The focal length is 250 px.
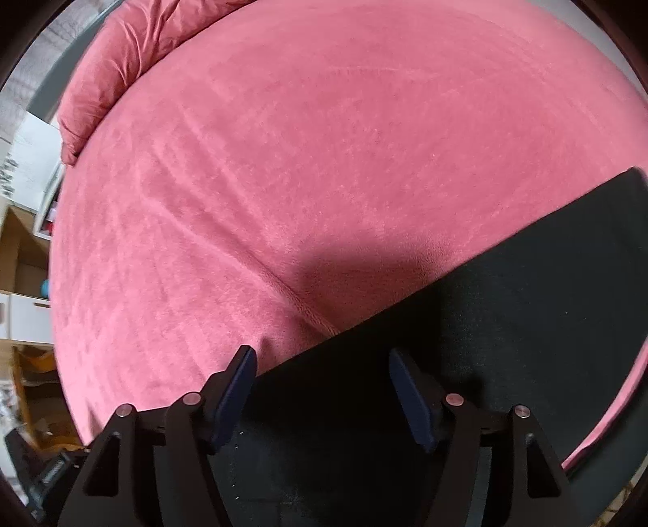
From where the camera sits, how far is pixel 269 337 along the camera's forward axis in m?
0.148

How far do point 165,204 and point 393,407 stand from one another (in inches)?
9.83

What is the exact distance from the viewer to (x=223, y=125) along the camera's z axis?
0.207 metres

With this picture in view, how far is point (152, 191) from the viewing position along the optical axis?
210 mm

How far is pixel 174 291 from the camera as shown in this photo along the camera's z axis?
0.565 ft

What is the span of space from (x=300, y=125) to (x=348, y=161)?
0.207 ft

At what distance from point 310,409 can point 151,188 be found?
264mm

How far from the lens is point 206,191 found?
0.609 feet

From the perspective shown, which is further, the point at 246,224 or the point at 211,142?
the point at 211,142

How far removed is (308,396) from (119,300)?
20.7 cm

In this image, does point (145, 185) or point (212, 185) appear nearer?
point (212, 185)

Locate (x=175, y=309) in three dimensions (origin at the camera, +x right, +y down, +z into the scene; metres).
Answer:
(-0.114, 0.022, 0.169)

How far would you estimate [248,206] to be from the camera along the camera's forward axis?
17.1cm

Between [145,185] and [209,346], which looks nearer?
[209,346]

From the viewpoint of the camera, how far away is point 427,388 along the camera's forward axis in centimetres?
7.6

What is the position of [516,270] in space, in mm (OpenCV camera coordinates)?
(120, -7, 120)

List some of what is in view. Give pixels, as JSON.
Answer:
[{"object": "pink cloth", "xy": [465, 209]}]

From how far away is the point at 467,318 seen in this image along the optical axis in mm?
123
